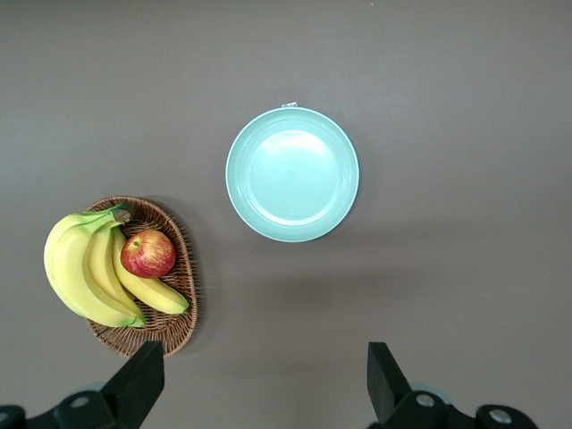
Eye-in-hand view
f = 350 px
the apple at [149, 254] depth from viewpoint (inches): 19.9
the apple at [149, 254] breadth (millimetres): 72
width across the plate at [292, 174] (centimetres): 19.9
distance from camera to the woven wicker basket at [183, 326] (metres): 0.572
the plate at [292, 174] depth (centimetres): 52.9
